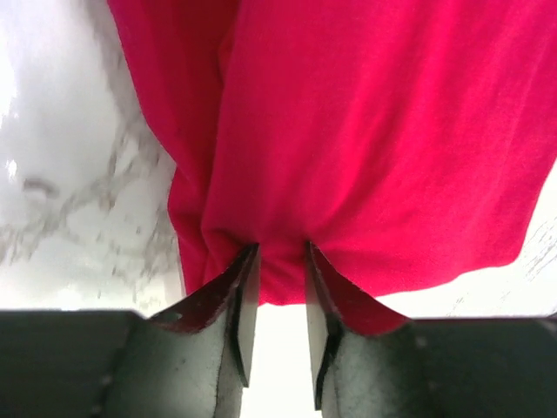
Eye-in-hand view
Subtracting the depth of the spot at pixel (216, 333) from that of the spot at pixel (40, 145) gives three centimetres.
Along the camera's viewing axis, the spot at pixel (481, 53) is fourteen centimetres out.
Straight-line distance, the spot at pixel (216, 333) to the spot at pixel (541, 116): twenty centimetres.
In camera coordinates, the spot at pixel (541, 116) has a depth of seventeen centimetres.
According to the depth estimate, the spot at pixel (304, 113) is twelve centimetres from the camera.
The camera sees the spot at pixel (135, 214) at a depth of twelve centimetres.
